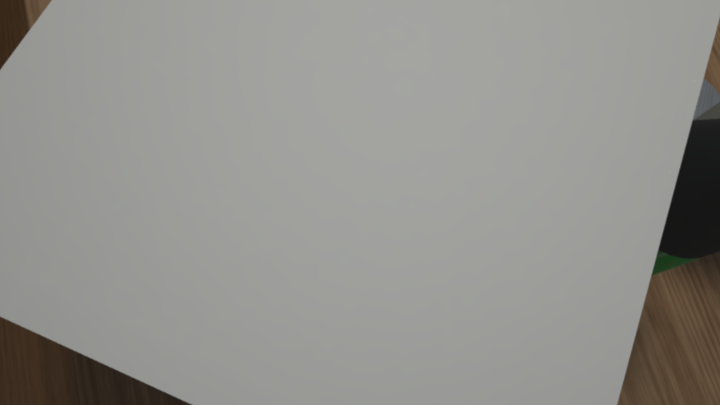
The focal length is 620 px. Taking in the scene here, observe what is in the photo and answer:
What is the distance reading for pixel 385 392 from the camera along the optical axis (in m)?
0.24

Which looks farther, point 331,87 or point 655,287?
point 655,287

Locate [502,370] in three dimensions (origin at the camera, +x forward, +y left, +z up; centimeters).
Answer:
(25.2, -5.8, -6.8)

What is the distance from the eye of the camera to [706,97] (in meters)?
0.56

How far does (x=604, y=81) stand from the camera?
0.30 metres

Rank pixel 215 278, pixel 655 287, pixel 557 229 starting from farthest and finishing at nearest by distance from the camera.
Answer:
pixel 655 287
pixel 557 229
pixel 215 278

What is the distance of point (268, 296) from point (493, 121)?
12.9cm

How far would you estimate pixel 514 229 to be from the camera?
0.27 m

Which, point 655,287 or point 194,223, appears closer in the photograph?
point 194,223

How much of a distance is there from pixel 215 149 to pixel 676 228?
10.16 inches

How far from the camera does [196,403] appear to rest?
233 mm

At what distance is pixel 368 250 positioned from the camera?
261 mm

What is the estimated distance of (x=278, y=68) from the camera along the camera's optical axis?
282 mm

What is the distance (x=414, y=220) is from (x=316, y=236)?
0.141 feet

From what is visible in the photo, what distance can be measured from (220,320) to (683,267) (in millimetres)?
449

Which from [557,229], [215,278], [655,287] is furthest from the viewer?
[655,287]

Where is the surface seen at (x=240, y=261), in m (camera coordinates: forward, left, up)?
(0.253, 0.049, -0.024)

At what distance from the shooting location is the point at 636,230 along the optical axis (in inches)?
10.97

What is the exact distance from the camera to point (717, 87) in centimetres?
60.5

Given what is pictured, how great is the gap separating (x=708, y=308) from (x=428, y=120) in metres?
0.39

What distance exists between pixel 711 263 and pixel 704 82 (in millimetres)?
163

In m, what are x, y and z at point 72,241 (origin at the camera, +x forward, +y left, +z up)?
(0.247, 0.115, -0.016)

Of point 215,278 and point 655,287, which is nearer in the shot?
point 215,278
